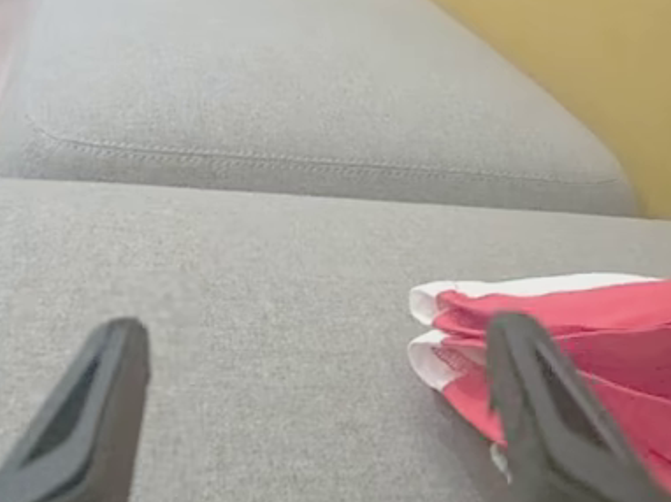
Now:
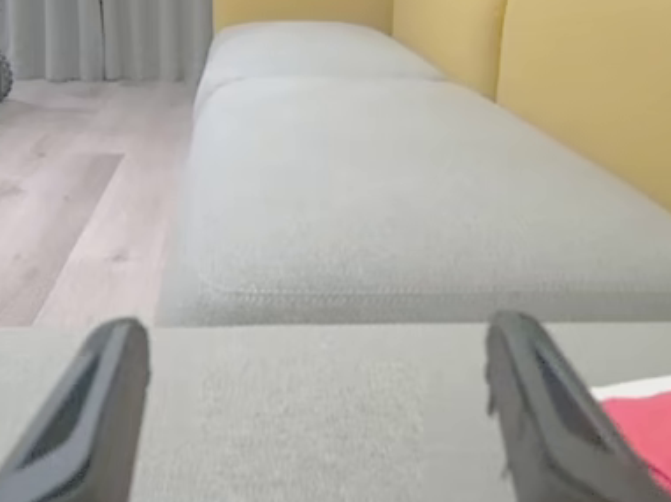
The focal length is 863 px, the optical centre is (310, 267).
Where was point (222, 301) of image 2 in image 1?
[57, 150]
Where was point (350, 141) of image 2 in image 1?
out of view
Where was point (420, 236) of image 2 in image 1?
[290, 95]
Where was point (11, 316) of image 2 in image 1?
out of view
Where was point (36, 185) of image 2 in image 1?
out of view
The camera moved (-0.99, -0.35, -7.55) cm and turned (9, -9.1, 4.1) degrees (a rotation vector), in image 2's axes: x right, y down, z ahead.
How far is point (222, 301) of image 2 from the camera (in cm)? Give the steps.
Same point in image 1: (57, 150)
Lens distortion: small
Corrected for the turn = (57, 150) rotated by (-9, 9.1, -4.1) degrees = (199, 301)
Parallax in x = 199 - 222 = -23 px
Pixels from centre = 199 - 310 = -111 px
Depth = (focal length · move right - pixels from centre · move ahead) / parallax = (863 · (-0.99) - (-111) · (-7.55)) / (-23) = (-854.37 - 838.05) / (-23) = -1692.42 / (-23) = 73.6 cm
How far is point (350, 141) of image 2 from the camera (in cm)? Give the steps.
Same point in image 1: out of view, so can't triangulate
Estimated depth ≈ 114.2 cm
